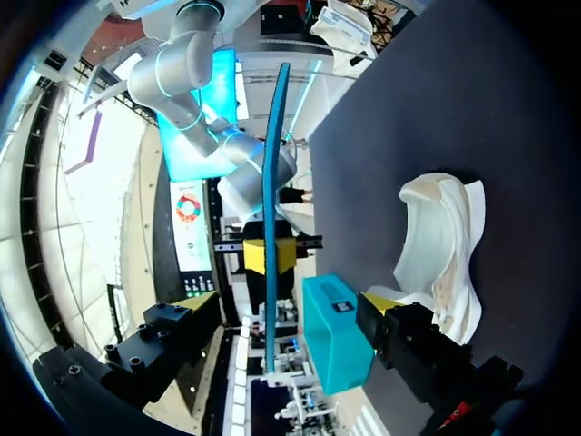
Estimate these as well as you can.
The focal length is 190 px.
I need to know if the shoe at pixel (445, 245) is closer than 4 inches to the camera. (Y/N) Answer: N
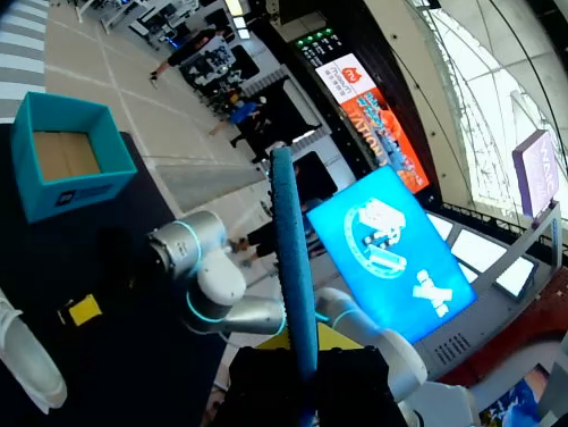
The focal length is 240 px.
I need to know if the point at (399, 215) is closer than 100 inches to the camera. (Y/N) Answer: Y
